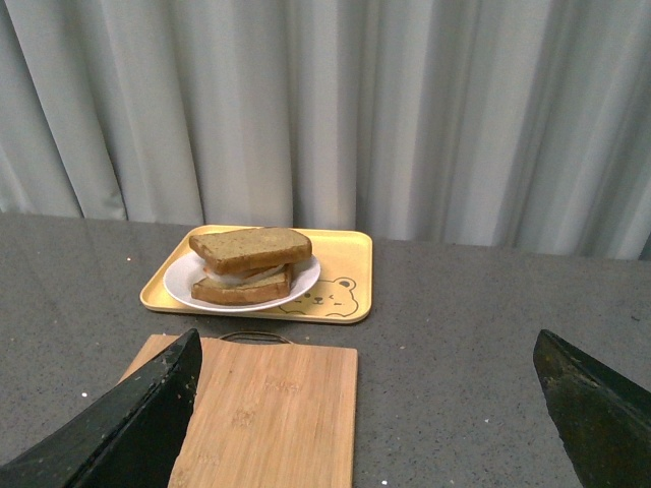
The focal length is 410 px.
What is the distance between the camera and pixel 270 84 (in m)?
0.60

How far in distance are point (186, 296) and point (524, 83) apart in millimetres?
541

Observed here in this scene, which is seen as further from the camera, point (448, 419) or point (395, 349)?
point (395, 349)

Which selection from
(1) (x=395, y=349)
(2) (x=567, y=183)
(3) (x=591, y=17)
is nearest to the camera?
(1) (x=395, y=349)

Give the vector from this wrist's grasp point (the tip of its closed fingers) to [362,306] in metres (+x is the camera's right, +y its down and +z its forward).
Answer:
(0.041, 0.054, 0.438)

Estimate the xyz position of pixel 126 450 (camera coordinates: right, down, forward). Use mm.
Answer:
(-34, 35, 69)

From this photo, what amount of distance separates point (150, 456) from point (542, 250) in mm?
747

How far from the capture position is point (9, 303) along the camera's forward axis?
0.56 meters

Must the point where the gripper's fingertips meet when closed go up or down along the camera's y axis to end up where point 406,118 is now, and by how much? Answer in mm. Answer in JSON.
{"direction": "up", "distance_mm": 222}

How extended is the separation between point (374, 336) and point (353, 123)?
331mm

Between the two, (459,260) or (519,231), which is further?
(519,231)

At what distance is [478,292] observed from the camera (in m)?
0.58

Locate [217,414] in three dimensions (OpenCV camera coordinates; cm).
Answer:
(-10.3, 15.7, 38.2)

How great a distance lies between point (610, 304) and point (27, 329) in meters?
0.77

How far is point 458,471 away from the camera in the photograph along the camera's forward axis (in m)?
0.35

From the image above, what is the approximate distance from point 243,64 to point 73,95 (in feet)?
0.95

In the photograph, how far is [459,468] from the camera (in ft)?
1.16

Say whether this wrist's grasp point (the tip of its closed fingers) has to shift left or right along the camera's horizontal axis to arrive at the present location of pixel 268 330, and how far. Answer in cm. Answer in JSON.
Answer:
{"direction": "left", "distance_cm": 8.1}

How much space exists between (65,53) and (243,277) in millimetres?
445

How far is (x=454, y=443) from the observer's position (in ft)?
1.22

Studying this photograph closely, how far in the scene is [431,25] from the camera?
21.39 inches

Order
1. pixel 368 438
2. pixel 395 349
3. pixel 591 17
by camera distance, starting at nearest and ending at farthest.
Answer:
pixel 368 438
pixel 395 349
pixel 591 17

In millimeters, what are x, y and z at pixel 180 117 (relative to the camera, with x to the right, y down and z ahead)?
(-231, -209, 639)

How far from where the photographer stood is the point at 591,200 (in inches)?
24.90

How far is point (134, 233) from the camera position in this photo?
0.72 meters

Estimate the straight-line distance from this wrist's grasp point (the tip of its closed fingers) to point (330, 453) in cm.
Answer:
28.9

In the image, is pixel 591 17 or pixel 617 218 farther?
pixel 617 218
